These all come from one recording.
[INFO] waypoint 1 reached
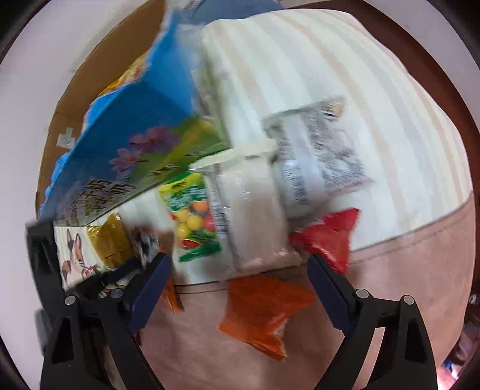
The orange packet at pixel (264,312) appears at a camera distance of 15 cm.
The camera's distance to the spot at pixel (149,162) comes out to 14 cm.
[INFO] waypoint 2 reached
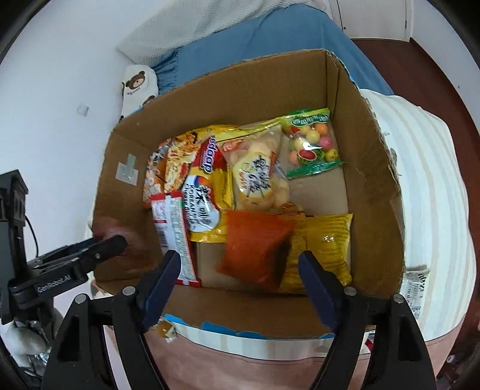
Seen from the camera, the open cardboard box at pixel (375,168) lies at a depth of 11 cm.
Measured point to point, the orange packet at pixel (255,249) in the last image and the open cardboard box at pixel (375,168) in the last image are 13 cm apart.
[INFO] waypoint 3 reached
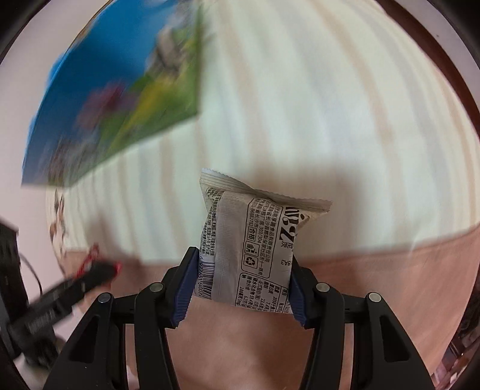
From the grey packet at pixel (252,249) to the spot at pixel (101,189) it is 18 cm.
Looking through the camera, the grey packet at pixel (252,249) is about 9 cm away.
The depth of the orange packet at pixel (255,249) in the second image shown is 18 cm.
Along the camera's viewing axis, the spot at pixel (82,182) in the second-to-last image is 80 cm out.
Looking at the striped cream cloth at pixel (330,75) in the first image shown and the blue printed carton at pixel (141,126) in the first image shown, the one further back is the striped cream cloth.
